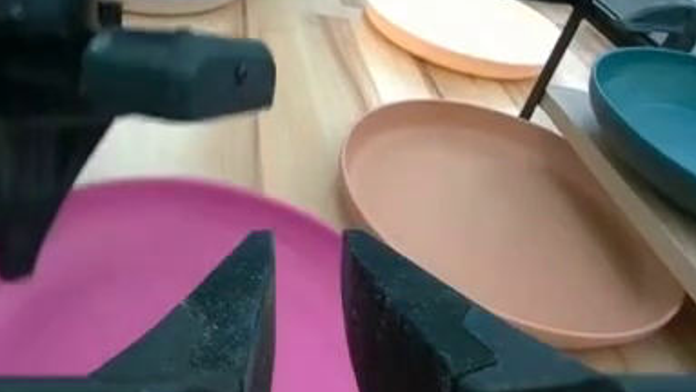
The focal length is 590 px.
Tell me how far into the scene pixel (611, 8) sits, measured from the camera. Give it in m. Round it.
around 0.65 meters
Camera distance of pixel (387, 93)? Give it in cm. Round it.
around 43 centimeters
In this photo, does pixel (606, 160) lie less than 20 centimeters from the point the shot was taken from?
no
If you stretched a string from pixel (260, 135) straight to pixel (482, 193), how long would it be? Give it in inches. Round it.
around 5 inches
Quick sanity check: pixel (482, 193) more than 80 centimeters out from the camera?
no
